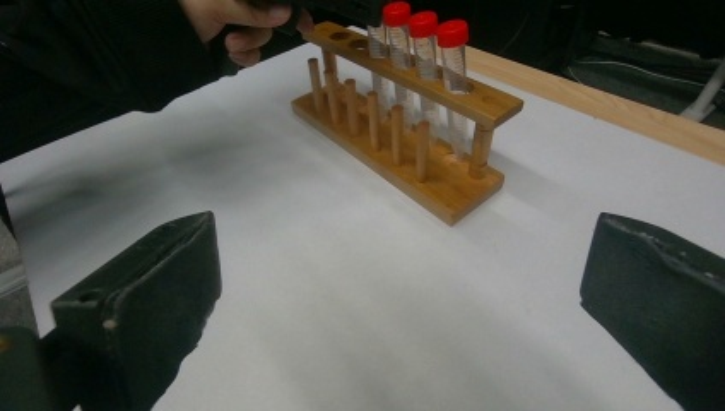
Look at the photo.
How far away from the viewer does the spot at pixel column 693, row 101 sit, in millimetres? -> 1451 millimetres
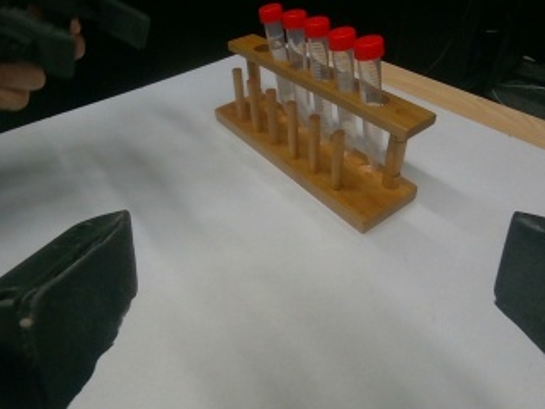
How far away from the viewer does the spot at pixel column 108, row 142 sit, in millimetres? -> 427 millimetres
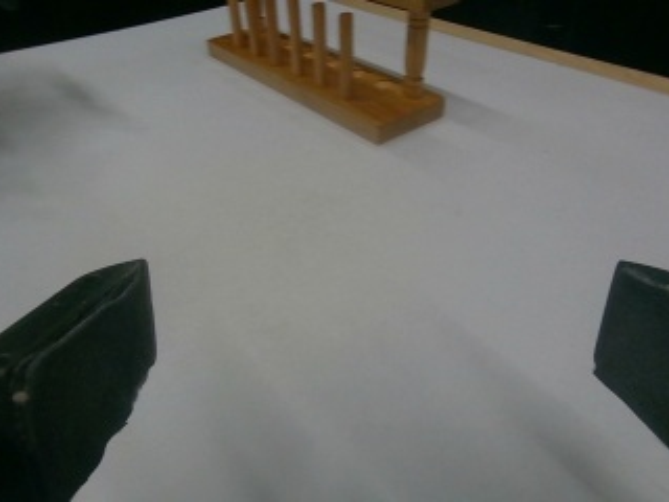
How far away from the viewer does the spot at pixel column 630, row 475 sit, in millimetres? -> 146 millimetres
